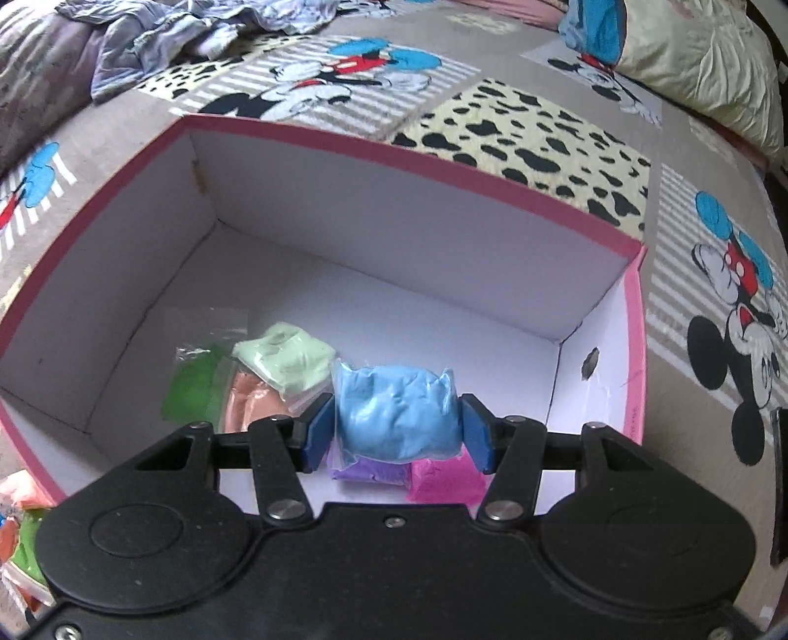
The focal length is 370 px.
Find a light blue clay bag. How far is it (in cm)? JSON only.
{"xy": [397, 411], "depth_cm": 12.2}
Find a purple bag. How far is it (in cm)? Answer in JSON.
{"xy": [370, 471], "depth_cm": 17.1}
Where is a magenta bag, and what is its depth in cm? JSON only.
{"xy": [443, 480], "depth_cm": 17.0}
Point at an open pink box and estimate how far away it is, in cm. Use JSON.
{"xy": [636, 345], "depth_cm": 12.2}
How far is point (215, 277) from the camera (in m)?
0.239
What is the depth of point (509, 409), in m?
0.207
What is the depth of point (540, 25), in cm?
66.5
